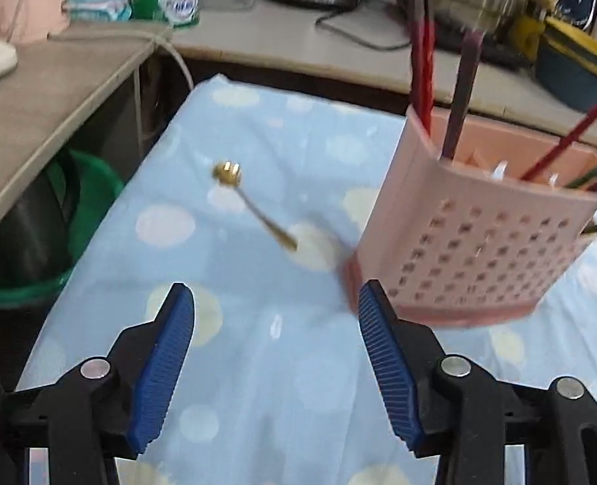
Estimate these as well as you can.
In this image, the depth of the spot at pixel column 508, row 404 is roughly 7.2cm.
The distance from the camera to the spot at pixel column 95, row 285 is 26.8cm.
Measured in 3D, the distance from the spot at pixel column 508, row 404 to the spot at pixel column 91, row 222 is 68.1cm.
